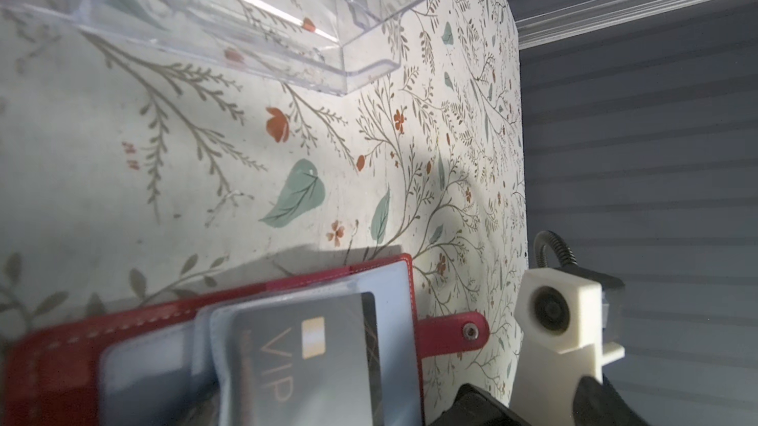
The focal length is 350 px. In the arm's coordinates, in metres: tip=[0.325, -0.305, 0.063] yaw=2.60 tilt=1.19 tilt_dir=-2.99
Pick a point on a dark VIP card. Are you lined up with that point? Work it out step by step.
Dark VIP card: pixel (303, 382)
Where the gripper would land if lowered vertically: (299, 381)
Gap right in the image ≈ 0.001 m
Gap up in the image ≈ 0.000 m
Image right, in the arm's axes = (cos(yaw), sin(yaw)) = (cos(2.60), sin(2.60)) = (-0.857, 0.516)
Image up, in the arm's axes = (-sin(yaw), cos(yaw)) = (-0.516, -0.857)
Move = gap right · image right + gap up · image up = 0.001 · (-0.857, 0.516) + 0.000 · (-0.516, -0.857) = (-0.001, 0.001) m
Target = tip + move = (0.325, -0.305) + (-0.001, 0.001) = (0.324, -0.304) m
Distance to move = √((-0.001)² + 0.001²) = 0.001 m
Lined up (within 0.02 m)? 0.001 < 0.02, so yes
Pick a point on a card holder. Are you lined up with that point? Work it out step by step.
Card holder: pixel (59, 372)
Where the gripper would land if lowered vertically: (299, 381)
Gap right in the image ≈ -0.055 m
Gap up in the image ≈ 0.015 m
Image right, in the arm's axes = (cos(yaw), sin(yaw)) = (cos(2.60), sin(2.60)) = (-0.857, 0.516)
Image up, in the arm's axes = (-sin(yaw), cos(yaw)) = (-0.516, -0.857)
Move = gap right · image right + gap up · image up = -0.055 · (-0.857, 0.516) + 0.015 · (-0.516, -0.857) = (0.039, -0.041) m
Target = tip + move = (0.325, -0.305) + (0.039, -0.041) = (0.364, -0.346) m
Distance to move = √(0.039² + (-0.041)²) = 0.057 m
Lined up (within 0.02 m)? 0.057 ≥ 0.02, so no
